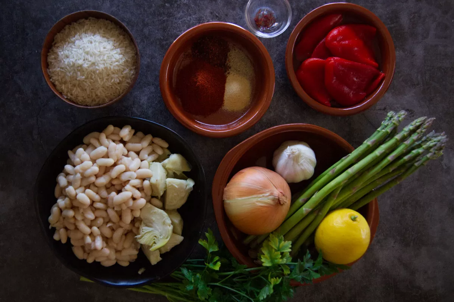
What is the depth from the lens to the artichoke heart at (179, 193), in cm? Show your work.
Edges: (172, 178), (172, 210)
Physical size parallel to the image plane ≈ 3.7 cm
Size in the image = 210 - 178 = 32 px
Focal length ≈ 570 px
Depth = focal length × physical size / size in the image = 570 × 3.7 / 32 = 65.9 cm
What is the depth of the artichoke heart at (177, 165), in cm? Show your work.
Edges: (173, 153), (188, 171)
Physical size parallel to the image plane ≈ 2.7 cm
Size in the image = √((188 - 173)² + (171 - 153)²) = 23 px
Depth = focal length × physical size / size in the image = 570 × 2.7 / 23 = 66.9 cm
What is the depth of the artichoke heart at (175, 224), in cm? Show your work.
Edges: (172, 210), (180, 235)
Physical size parallel to the image plane ≈ 3.1 cm
Size in the image = √((180 - 172)² + (235 - 210)²) = 26 px
Depth = focal length × physical size / size in the image = 570 × 3.1 / 26 = 68.0 cm
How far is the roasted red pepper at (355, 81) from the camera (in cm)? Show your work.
Edges: (324, 75), (379, 75)
Physical size parallel to the image plane ≈ 6.8 cm
Size in the image = 379 - 324 = 55 px
Depth = focal length × physical size / size in the image = 570 × 6.8 / 55 = 70.5 cm
